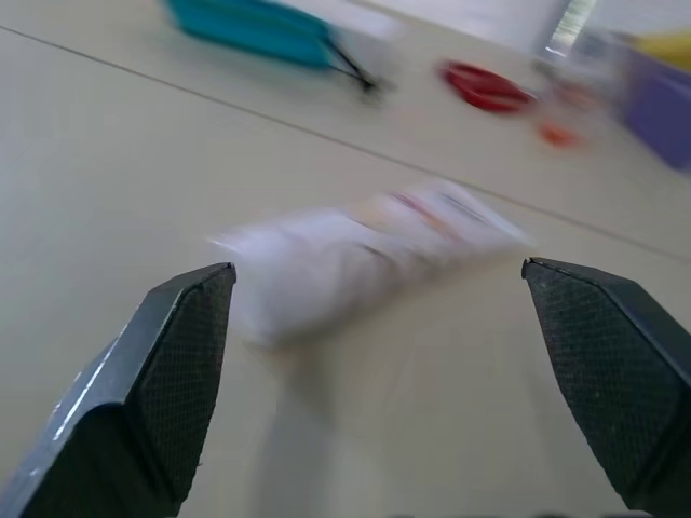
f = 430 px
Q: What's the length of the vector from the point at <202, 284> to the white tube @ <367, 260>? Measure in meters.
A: 0.101 m
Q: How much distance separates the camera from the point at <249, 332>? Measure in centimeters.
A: 14.5 cm
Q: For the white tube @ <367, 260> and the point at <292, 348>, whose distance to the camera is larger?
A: The white tube @ <367, 260>
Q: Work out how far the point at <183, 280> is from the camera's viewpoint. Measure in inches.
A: 3.2 in
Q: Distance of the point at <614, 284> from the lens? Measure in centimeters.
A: 7.5 cm
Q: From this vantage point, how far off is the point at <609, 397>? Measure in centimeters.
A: 7.1 cm
